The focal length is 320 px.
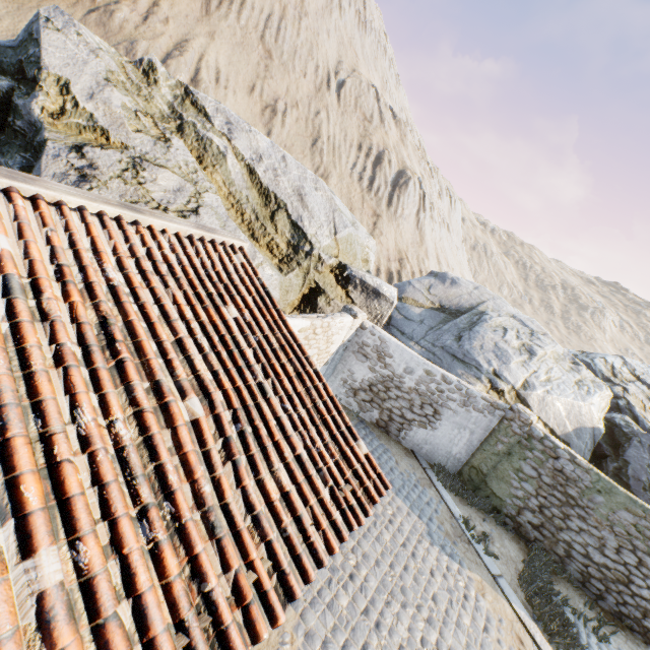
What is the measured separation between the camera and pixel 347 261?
14.0 meters

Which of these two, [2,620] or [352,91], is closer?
[2,620]

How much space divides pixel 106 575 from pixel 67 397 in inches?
45.0

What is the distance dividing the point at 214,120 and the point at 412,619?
14.8 m

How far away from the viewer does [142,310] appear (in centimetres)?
317

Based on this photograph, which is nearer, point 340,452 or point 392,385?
point 340,452

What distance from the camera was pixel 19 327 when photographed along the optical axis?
7.53ft

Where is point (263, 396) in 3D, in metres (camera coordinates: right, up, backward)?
(-0.67, -0.78, -3.56)

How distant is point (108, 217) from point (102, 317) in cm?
145

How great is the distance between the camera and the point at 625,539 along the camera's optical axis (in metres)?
8.45

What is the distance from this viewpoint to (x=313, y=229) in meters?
11.9

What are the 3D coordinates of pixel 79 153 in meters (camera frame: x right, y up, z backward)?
(-6.11, 4.26, -8.09)

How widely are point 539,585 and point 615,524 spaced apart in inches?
106

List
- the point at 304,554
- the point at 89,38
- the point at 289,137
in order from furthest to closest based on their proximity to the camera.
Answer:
the point at 289,137, the point at 89,38, the point at 304,554

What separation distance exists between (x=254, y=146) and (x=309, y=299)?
5.99m

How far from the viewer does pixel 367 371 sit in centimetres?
1123

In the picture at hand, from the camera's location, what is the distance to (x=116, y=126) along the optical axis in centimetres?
908

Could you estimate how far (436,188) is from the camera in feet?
169

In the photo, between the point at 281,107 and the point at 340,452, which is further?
the point at 281,107

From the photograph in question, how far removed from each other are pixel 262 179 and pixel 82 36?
6624 mm

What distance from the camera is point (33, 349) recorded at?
7.38 ft

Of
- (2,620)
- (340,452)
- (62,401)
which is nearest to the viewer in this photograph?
(2,620)

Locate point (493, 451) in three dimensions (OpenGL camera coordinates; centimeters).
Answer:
(518, -389, -1001)
